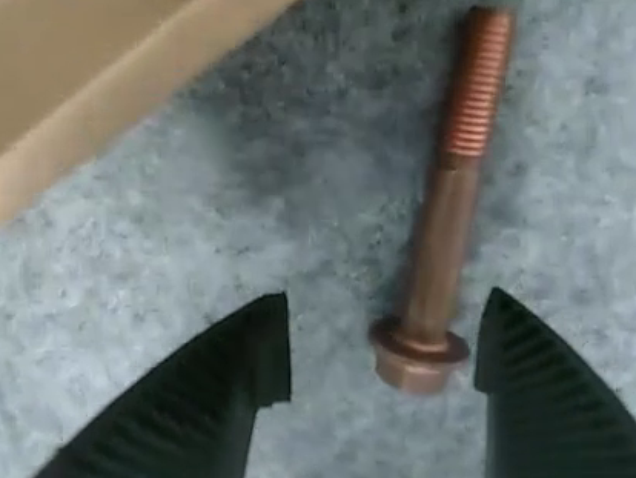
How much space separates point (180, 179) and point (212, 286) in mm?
24

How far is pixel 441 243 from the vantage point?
0.134 meters

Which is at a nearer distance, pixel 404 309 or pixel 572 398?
pixel 572 398

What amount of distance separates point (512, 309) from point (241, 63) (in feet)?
0.223

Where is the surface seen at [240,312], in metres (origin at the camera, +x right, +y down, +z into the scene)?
(-0.014, 0.013, 0.124)

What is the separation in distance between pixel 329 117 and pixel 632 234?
0.067 m

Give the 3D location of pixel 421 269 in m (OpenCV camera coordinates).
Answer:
(0.020, 0.006, 0.136)

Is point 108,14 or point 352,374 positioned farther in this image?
point 352,374

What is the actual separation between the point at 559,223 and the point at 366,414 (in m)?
0.060

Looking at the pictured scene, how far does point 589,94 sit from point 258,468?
109 millimetres

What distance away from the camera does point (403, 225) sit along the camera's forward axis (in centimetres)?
14.3

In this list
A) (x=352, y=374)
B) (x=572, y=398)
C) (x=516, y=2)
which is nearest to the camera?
(x=572, y=398)

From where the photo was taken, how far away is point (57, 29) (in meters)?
0.130

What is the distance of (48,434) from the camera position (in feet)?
0.531

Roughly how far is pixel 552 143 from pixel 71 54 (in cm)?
9.5

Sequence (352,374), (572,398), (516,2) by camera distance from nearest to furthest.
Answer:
(572,398) < (516,2) < (352,374)

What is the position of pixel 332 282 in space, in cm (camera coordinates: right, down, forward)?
(0.3, 0.9, 14.8)

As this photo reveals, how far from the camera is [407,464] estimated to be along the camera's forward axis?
164mm

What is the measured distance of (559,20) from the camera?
0.424 feet

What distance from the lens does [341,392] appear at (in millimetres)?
157

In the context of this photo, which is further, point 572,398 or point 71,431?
point 71,431

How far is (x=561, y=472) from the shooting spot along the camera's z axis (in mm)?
91

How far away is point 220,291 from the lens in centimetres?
14.9
